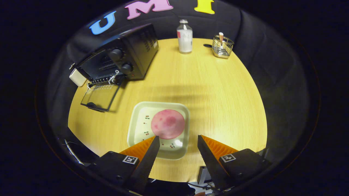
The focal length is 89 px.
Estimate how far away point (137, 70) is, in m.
0.227
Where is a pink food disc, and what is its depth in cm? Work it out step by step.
Pixel: (168, 123)
Edge pixels: (151, 124), (185, 124)
Size in pixels = 185 − 151 = 34 px
True size ≈ 8.2 cm
Distance = focal length × true size ÷ size in pixels = 89 × 8.2 ÷ 34 = 21.5 cm
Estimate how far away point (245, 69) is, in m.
0.261
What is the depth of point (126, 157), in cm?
6.3
